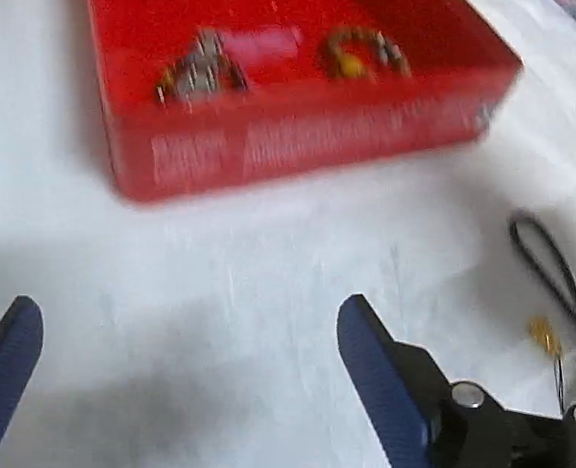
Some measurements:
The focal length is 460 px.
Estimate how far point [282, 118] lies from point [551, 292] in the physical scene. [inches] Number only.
7.7
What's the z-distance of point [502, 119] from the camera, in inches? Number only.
12.8
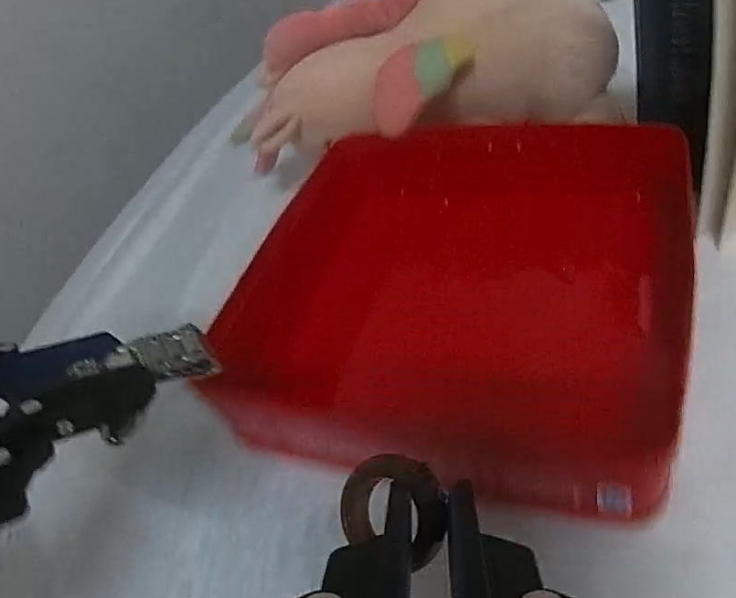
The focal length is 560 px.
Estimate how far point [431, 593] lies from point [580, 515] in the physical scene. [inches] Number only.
3.1
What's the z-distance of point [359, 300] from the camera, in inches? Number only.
15.2
